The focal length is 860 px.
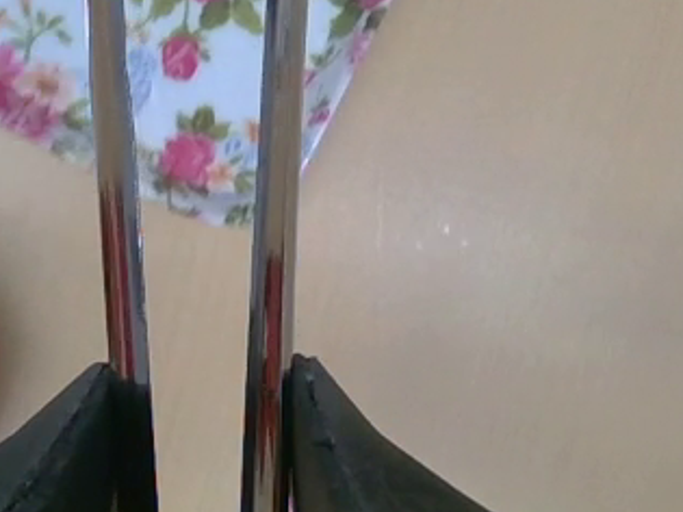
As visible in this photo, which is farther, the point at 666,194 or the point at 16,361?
the point at 666,194

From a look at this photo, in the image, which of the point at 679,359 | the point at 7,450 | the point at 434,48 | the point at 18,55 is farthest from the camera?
the point at 679,359

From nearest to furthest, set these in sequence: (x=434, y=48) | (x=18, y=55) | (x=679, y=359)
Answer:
(x=18, y=55), (x=434, y=48), (x=679, y=359)

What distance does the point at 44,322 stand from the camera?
10.24 inches

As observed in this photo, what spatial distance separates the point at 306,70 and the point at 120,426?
6.61 inches

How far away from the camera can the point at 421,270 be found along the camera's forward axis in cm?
27.8

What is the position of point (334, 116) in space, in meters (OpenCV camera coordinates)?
(-0.003, -0.043, 0.269)

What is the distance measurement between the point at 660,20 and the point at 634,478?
0.488ft

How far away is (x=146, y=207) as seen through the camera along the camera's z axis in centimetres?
26.2

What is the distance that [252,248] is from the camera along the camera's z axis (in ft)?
0.870

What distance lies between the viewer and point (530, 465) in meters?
0.291

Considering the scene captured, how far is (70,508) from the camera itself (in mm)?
88

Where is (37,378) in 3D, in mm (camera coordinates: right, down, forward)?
(-96, 39, 261)

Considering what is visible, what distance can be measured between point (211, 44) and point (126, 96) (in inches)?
1.19

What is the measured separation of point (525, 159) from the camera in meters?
0.280

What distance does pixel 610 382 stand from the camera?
292 mm

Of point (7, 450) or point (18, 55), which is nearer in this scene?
point (7, 450)

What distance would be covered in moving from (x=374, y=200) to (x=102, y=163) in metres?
0.085

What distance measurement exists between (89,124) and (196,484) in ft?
0.390

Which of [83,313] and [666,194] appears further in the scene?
[666,194]

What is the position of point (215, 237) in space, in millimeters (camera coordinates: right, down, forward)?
(-40, -6, 267)

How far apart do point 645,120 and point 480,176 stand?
0.056m

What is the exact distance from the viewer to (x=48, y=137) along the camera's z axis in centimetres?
24.2
